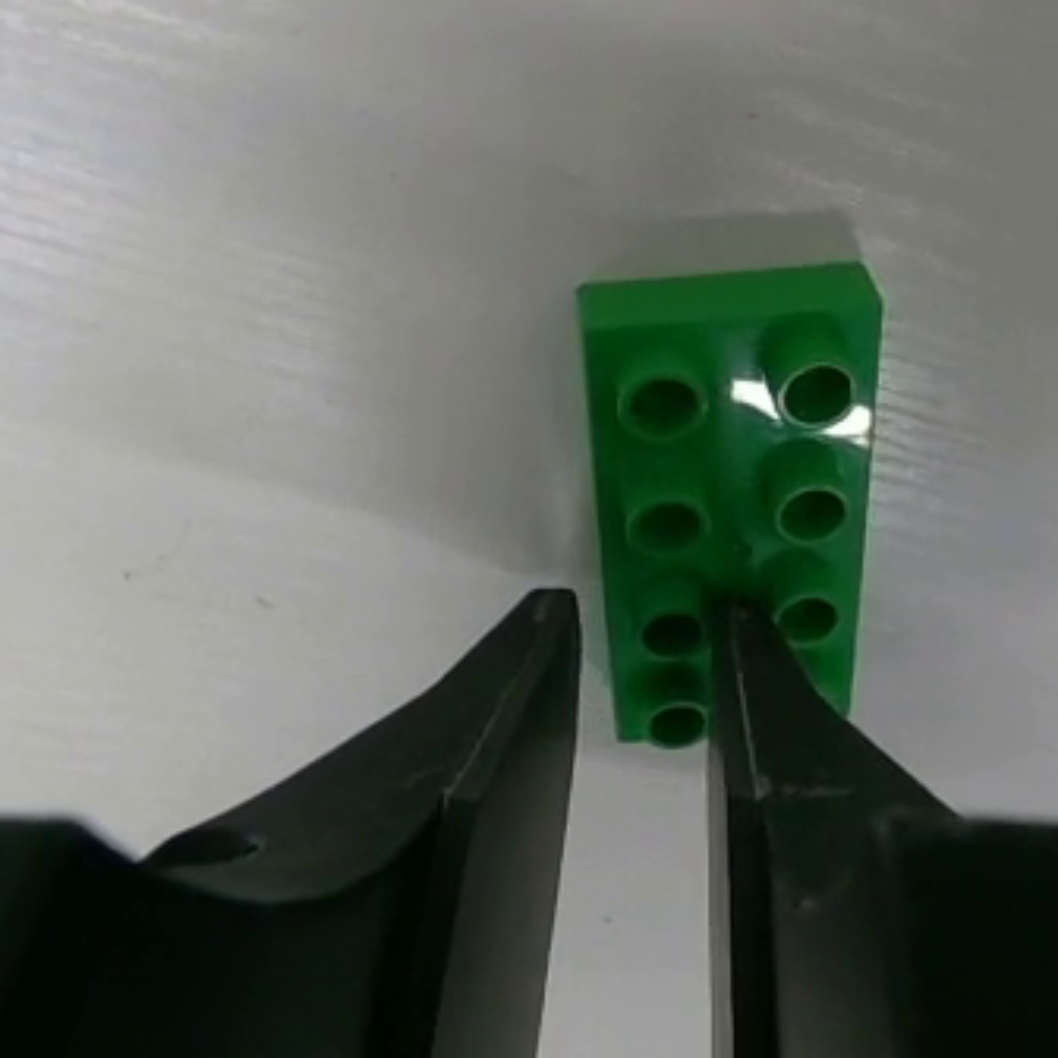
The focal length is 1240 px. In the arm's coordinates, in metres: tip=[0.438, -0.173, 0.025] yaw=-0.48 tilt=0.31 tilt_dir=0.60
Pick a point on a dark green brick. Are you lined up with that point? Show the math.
Dark green brick: at (738, 477)
Where the gripper would land: (623, 620)
Error right in the picture ≈ 0.013 m
Error up in the picture ≈ 0.020 m
Picture right, in the arm's axes = (cos(yaw), sin(yaw)) = (cos(-0.48), sin(-0.48)) = (0.887, -0.462)
Picture up, in the arm's axes = (-sin(yaw), cos(yaw)) = (0.462, 0.887)
Move = error right · picture right + error up · picture up = 0.013 · (0.887, -0.462) + 0.020 · (0.462, 0.887) = (0.021, 0.012) m
Target = tip + move = (0.438, -0.173) + (0.021, 0.012) = (0.459, -0.161) m
Length of the move = √(0.021² + 0.012²) = 0.024 m
Lined up (within 0.02 m)? 0.024 ≥ 0.02, so no
